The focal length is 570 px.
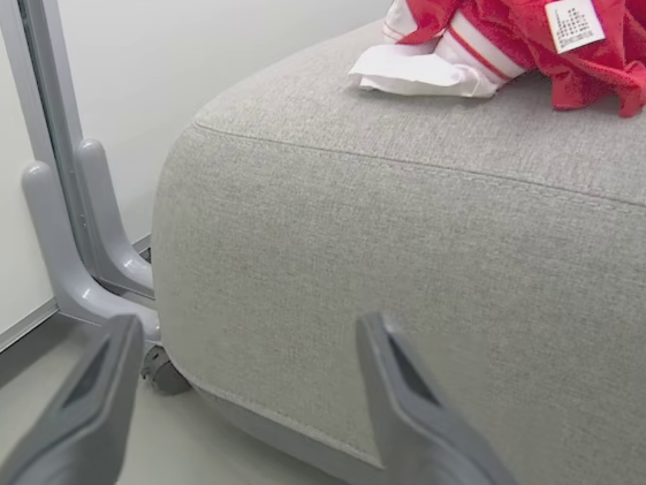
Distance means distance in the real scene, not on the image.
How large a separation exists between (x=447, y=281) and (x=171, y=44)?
563 millimetres

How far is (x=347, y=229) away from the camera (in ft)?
1.107

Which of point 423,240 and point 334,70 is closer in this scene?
point 423,240

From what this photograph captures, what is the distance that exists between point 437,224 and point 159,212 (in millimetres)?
224

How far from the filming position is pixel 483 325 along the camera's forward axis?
0.312m

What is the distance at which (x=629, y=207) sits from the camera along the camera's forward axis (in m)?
0.282

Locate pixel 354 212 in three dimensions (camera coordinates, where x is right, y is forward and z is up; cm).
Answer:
(1.8, 33.6, 1.7)

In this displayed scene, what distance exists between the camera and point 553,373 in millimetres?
302

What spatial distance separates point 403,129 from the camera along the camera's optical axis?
34.4 centimetres

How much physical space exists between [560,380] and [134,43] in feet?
1.945

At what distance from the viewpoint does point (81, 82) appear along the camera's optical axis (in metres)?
0.611

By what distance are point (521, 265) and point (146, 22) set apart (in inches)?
22.24

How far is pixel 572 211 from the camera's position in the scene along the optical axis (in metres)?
0.289

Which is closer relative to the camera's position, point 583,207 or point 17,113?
point 583,207

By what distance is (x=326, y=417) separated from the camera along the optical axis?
1.312 ft

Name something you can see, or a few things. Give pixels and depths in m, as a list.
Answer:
- seat [563, 273]: 0.288 m

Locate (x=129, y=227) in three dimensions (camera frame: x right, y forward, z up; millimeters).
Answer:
(-256, 730, 21)

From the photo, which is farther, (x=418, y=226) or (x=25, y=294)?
(x=25, y=294)
